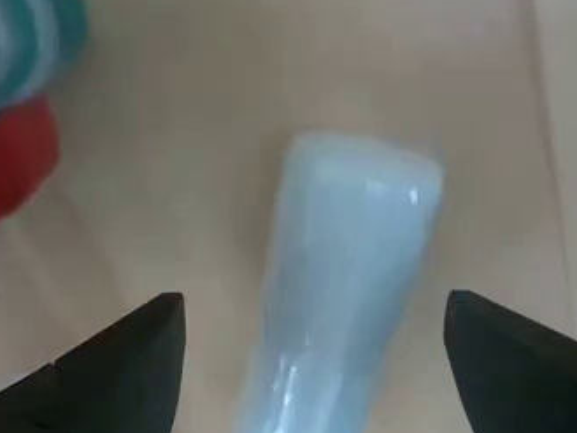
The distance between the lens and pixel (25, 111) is 72 mm.
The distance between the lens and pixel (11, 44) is 67 mm.
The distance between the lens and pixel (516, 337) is 84 mm.
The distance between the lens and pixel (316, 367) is 114 mm.
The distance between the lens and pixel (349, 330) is 111 mm.
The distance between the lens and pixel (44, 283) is 123 mm.
